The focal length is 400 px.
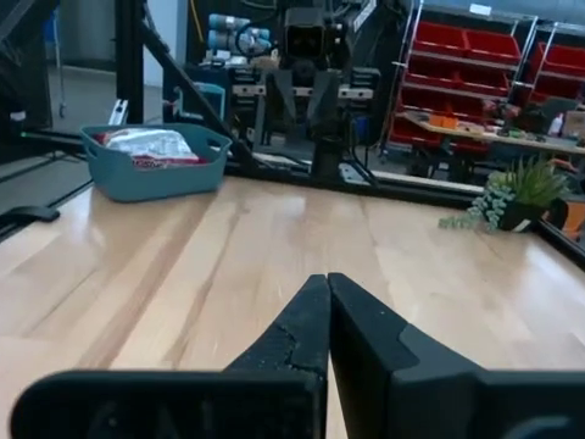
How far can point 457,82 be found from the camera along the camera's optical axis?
140.03 inches

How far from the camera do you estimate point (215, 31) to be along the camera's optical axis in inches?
102.06

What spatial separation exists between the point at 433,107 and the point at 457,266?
3536mm

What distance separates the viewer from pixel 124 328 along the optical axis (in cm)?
31.7

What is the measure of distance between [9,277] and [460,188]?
79.6 cm

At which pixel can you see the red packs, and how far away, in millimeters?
(151,145), 560 millimeters

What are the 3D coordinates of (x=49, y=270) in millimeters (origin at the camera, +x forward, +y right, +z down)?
(376, -236, 49)

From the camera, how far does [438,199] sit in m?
0.722

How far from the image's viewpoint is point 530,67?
3627 millimetres

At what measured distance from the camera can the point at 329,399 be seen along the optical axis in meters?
0.282

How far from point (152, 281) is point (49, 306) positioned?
0.090 m

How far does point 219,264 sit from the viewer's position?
431 millimetres

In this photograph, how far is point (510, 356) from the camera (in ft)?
1.169

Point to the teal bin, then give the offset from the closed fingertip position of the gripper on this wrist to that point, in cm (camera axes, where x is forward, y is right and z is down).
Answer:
(156,177), offset (43.7, -19.8, -7.8)

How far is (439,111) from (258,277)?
3686 mm

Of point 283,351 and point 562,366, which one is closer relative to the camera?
point 283,351

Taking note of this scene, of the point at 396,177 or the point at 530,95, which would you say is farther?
the point at 530,95

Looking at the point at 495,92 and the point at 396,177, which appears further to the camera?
the point at 495,92

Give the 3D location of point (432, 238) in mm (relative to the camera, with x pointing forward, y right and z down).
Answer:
(582, 205, 28)
